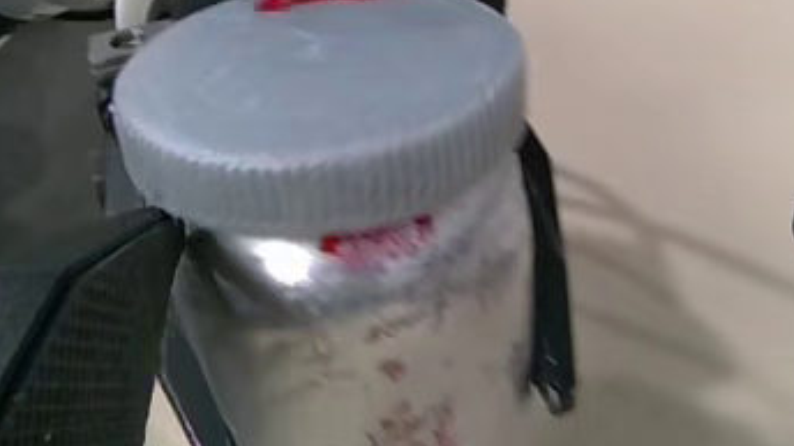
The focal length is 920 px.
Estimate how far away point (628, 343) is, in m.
0.274
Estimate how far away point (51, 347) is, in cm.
6.8
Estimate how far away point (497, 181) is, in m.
0.099
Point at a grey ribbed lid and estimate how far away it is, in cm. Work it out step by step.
Position in the image: (333, 105)
Edges: (119, 132), (522, 83)
Span in pixels = √((522 − 119)² + (132 − 83)²) = 406 px
True span ≈ 4.3 cm
Distance = focal length × true span / span in pixels = 920 × 4.3 / 406 = 9.7 cm
